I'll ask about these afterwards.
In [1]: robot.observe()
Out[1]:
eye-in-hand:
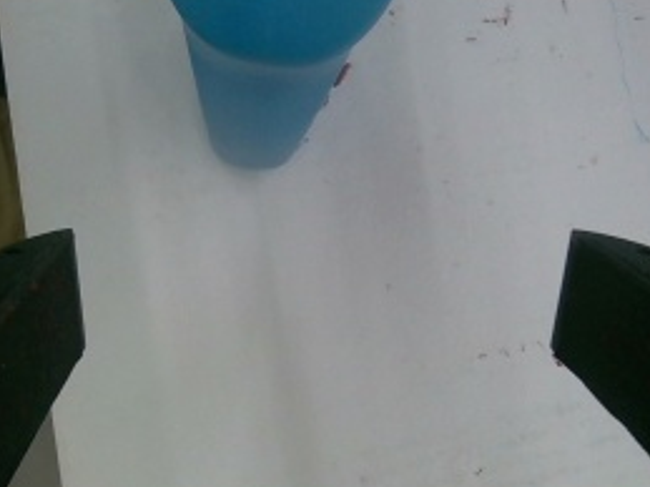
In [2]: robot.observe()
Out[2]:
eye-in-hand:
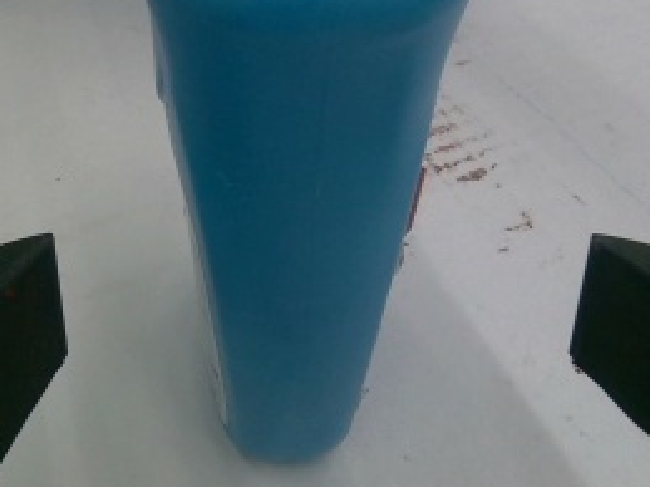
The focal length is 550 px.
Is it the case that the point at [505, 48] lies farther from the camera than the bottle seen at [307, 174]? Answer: yes
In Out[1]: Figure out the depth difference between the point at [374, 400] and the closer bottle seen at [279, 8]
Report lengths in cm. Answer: 16.8
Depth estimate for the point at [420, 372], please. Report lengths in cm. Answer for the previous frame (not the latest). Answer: 27.0
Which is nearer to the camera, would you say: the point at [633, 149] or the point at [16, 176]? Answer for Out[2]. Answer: point at [16, 176]
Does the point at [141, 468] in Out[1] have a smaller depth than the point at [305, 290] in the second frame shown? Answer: no
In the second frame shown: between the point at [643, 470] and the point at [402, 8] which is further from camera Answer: point at [643, 470]
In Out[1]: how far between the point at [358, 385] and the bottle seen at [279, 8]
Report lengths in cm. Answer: 20.2
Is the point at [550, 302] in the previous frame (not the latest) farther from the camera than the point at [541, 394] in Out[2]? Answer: yes
